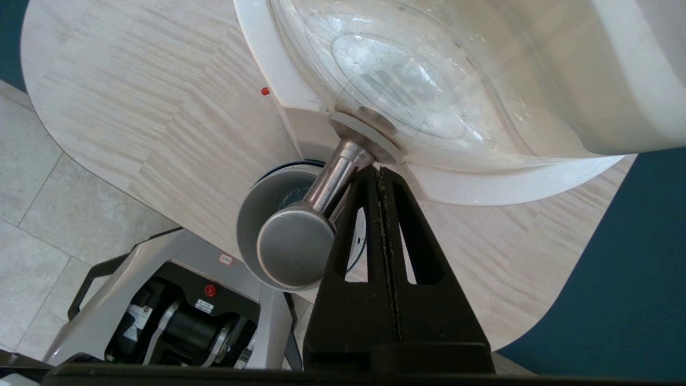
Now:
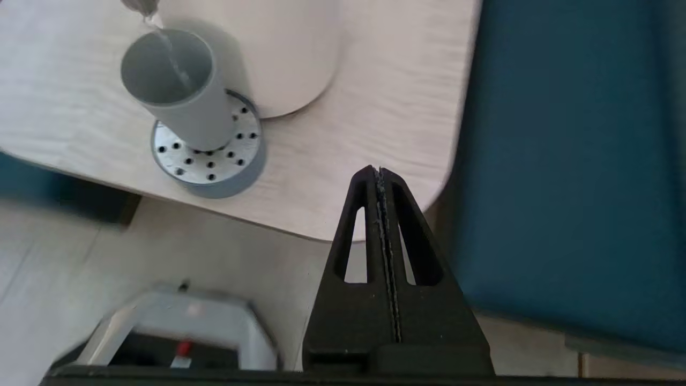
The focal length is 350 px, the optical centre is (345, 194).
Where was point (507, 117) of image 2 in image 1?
hidden
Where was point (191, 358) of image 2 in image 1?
[213, 305]
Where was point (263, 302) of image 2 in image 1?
hidden
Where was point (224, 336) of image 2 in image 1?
[249, 291]
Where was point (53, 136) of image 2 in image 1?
[125, 153]
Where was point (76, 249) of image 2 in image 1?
hidden
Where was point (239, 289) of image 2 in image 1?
hidden
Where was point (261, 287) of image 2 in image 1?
hidden
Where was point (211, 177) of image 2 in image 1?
hidden
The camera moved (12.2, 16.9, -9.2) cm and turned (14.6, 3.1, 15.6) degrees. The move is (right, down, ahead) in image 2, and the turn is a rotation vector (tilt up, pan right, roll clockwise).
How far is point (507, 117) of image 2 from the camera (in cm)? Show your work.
In image 1: hidden, so can't triangulate
Estimated depth ≈ 80.0 cm
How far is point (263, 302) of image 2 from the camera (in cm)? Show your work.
In image 1: hidden, so can't triangulate
Estimated depth ≈ 102.9 cm
